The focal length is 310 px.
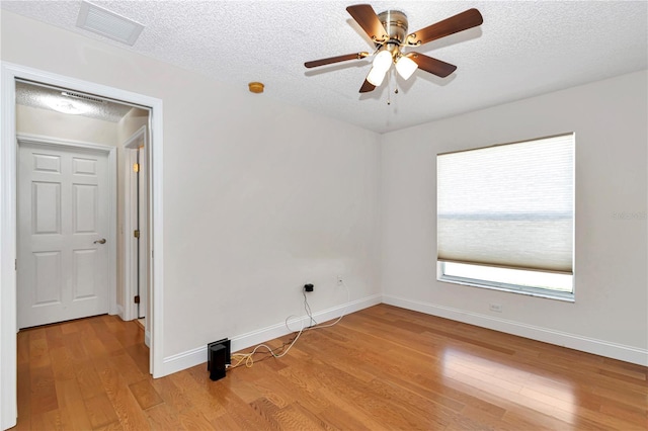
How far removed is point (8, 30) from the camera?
1887 millimetres

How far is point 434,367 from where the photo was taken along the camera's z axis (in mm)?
2654

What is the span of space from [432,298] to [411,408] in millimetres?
2132

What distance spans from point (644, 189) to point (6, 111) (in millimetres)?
4792

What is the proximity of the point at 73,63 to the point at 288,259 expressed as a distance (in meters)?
2.42

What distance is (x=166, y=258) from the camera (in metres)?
2.54

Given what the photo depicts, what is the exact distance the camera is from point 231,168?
2.95 metres

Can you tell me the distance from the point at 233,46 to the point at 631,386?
3926mm

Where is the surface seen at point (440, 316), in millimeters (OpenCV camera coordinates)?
(1496, 1289, 3957)

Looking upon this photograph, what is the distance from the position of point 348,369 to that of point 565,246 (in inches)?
96.1

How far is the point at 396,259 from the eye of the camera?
14.7 ft

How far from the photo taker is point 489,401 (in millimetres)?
2180

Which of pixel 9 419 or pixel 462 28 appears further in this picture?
pixel 9 419

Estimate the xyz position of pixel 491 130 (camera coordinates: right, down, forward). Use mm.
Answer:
(1916, -978, 3535)

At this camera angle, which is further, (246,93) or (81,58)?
(246,93)

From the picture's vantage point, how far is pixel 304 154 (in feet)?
11.8

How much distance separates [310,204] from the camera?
3676 millimetres

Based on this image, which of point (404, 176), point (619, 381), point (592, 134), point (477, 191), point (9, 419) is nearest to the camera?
point (9, 419)

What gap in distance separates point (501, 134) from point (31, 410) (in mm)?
4710

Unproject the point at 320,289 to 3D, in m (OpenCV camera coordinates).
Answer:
(-0.04, 0.91, 3.80)

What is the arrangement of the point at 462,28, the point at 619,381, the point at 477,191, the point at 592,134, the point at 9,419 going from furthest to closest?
the point at 477,191, the point at 592,134, the point at 619,381, the point at 9,419, the point at 462,28

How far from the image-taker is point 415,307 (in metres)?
4.21
